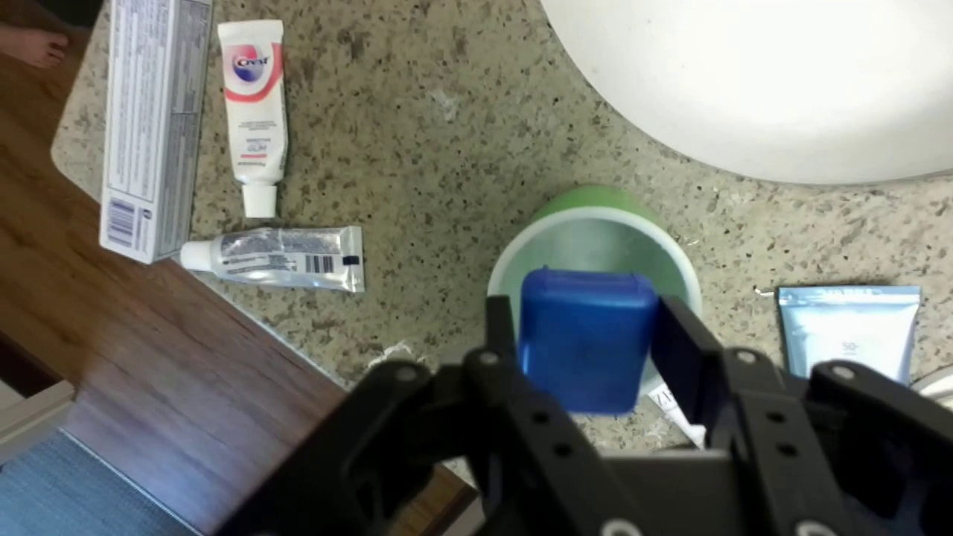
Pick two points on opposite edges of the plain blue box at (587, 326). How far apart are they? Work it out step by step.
Real size ≈ 4.4 cm
Endpoints: (582, 412), (591, 272)
Size in the image = √((591 - 582)² + (412 - 272)²) = 140 px
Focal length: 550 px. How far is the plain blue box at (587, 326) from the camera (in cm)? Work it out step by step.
Depth = focal length × real size / size in the image = 550 × 4.4 / 140 = 17.3 cm
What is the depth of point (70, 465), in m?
1.584
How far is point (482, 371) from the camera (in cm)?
12.0
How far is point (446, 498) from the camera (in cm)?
141.5
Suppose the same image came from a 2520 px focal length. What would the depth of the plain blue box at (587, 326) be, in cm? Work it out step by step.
Depth = focal length × real size / size in the image = 2520 × 4.4 / 140 = 79.2 cm
